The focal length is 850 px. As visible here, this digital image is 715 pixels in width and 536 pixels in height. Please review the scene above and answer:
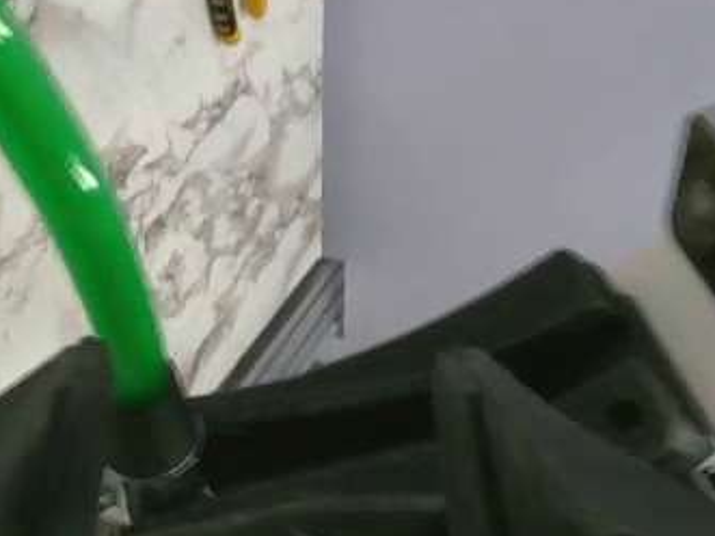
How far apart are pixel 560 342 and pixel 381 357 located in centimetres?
4.4

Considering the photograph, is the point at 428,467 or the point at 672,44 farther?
the point at 672,44

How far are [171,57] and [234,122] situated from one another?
10.1cm

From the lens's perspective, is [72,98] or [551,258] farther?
[72,98]

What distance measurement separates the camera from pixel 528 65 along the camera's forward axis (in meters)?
0.711

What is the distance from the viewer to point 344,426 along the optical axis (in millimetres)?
206

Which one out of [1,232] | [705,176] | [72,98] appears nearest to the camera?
[705,176]

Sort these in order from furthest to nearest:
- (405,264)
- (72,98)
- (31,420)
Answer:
1. (405,264)
2. (72,98)
3. (31,420)

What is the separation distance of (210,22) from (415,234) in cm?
35.5

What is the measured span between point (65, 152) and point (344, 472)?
0.099 metres

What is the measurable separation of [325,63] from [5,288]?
44.9cm

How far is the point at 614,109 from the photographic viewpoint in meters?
0.706

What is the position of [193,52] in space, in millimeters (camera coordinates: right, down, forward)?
(-98, -128, 498)

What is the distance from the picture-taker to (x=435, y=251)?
81.7 cm

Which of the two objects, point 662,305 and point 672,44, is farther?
point 672,44

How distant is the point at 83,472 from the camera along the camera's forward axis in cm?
11.9

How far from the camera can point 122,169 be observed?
1.445 ft

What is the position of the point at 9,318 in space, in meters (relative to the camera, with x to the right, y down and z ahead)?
(-0.156, 0.023, 0.372)

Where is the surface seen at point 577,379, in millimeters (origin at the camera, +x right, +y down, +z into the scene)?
(53, 27, 207)

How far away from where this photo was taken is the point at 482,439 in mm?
107

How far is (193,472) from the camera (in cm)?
18.3

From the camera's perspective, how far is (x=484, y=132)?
74.8 cm

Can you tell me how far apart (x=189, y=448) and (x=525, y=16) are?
23.37 inches
